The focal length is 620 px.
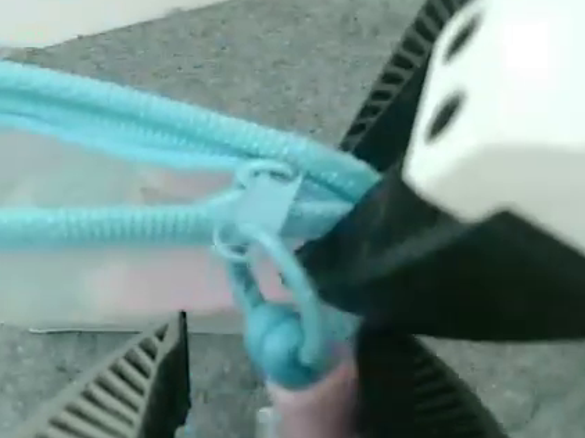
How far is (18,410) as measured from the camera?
259 millimetres

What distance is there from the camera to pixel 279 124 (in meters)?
0.396

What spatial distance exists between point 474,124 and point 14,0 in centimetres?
44.6

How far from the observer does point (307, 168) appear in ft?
0.339

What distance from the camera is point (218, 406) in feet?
0.866

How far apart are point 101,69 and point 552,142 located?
422mm

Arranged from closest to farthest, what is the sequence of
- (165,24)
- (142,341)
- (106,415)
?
(106,415) < (142,341) < (165,24)

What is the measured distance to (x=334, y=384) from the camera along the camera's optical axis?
4.22 inches

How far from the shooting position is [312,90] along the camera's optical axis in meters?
0.421

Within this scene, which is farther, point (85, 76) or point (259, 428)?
point (85, 76)

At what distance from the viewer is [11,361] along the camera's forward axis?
27.4cm

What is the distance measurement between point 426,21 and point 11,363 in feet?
0.795

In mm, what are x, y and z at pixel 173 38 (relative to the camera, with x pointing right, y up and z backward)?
(-87, 133, -458)

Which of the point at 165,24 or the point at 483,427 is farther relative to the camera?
the point at 165,24

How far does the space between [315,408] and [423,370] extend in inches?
0.77

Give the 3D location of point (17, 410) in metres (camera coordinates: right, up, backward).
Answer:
(-0.116, -0.081, -0.259)

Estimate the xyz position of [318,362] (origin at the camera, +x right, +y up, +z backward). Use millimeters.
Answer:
(4, -24, -104)

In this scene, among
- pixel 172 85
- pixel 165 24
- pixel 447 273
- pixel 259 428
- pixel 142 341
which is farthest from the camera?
pixel 165 24

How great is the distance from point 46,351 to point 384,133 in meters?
0.220

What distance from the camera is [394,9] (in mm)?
493

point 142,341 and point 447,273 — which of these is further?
point 142,341

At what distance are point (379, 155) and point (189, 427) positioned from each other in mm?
180

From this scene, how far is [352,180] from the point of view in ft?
0.345
